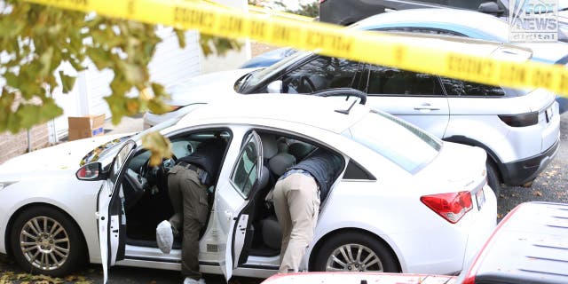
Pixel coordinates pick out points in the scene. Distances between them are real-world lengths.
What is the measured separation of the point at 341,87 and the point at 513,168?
216 cm

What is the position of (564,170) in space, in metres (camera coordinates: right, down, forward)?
(3.50, 0.36, 20.98)

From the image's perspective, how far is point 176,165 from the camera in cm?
1311

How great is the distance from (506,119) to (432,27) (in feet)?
14.6

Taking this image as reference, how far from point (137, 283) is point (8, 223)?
3.84 feet

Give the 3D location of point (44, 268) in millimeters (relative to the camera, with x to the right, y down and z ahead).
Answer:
(-1962, 1038, 13758)

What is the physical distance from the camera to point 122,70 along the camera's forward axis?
21.1 ft

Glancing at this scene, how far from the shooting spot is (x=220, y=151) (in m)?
13.3

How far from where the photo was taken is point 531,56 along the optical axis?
683 inches

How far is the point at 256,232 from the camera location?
13.2 m

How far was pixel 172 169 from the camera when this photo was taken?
12992 millimetres

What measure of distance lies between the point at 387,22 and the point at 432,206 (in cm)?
859

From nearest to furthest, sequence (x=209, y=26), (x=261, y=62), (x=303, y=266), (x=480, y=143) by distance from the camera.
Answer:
1. (x=209, y=26)
2. (x=303, y=266)
3. (x=480, y=143)
4. (x=261, y=62)

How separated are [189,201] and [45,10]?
593 cm

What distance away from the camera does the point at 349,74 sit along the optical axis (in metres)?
17.5

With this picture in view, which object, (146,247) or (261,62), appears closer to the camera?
(146,247)

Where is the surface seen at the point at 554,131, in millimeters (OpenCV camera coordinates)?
(2762, -104, 17141)

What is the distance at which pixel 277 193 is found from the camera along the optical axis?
481 inches

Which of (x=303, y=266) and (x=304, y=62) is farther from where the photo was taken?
(x=304, y=62)

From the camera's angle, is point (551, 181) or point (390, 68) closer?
point (390, 68)

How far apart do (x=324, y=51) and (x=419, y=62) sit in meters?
0.42

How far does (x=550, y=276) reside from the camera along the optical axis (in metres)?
7.67

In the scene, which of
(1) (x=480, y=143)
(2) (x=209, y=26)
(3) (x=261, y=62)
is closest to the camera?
(2) (x=209, y=26)
